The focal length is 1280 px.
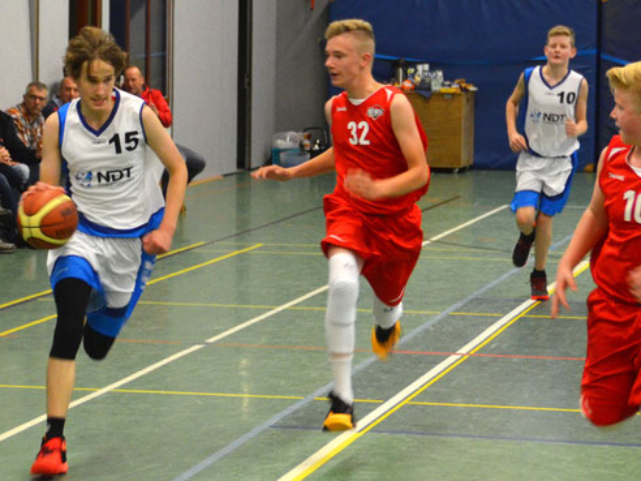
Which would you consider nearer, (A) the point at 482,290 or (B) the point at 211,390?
(B) the point at 211,390

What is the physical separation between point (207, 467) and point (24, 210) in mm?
1305

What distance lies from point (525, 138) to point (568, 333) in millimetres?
1866

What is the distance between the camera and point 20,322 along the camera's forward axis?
329 inches

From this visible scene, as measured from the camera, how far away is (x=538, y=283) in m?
9.02

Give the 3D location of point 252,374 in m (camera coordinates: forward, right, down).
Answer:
(6.90, -0.37, 0.72)

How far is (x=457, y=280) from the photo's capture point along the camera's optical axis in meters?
9.86

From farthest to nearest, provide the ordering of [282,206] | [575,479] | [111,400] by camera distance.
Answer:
1. [282,206]
2. [111,400]
3. [575,479]

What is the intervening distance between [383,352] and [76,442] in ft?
5.50

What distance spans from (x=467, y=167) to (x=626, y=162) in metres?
15.2

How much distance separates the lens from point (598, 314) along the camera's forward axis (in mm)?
4211

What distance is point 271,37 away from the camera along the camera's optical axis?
1993 cm

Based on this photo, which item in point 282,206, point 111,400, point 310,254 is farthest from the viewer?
point 282,206

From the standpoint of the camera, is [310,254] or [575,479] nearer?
[575,479]

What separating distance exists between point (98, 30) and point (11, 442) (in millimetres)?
1849

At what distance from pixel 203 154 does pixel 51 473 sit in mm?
12677

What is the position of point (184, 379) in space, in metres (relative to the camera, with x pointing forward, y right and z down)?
(6.80, -0.72, 0.74)

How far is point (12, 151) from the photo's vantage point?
39.2 ft

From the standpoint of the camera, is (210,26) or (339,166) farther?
(210,26)

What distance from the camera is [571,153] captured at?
30.4 ft

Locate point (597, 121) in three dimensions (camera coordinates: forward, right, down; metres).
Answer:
(19.14, 4.13, -1.77)

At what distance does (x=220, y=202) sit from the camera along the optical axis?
15023 millimetres

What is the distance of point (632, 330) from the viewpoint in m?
4.09
